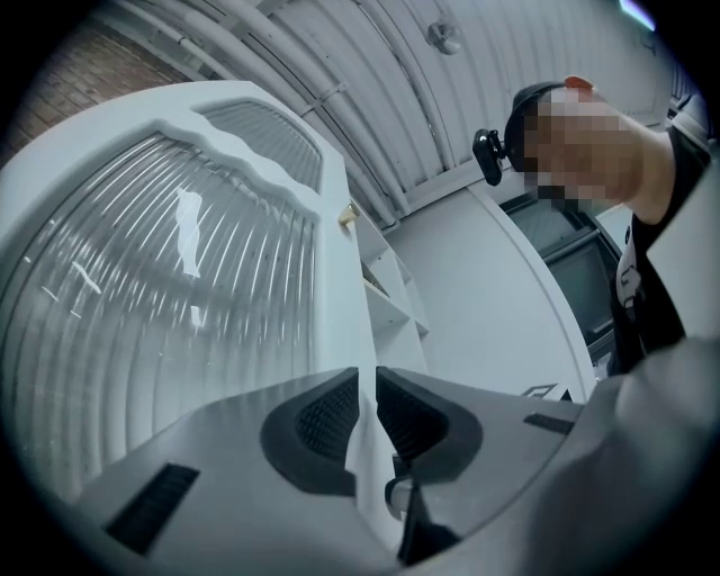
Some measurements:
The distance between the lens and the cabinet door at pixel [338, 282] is 13.8 cm.
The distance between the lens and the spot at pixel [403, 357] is 50.6 cm.
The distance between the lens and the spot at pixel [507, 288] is 88.4 cm.
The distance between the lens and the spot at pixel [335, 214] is 16.8 cm.
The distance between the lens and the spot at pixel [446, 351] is 94.1 cm.
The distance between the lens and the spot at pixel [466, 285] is 103.4 cm.
